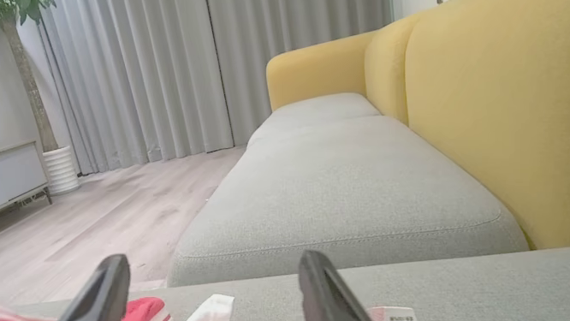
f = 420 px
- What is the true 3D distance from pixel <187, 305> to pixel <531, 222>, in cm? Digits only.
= 52.1
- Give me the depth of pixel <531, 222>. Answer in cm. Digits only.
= 66.9
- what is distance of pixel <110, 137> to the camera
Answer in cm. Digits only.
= 404.2
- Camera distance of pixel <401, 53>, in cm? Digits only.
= 169.6
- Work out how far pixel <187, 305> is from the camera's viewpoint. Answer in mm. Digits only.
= 430
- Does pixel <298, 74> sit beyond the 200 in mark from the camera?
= No
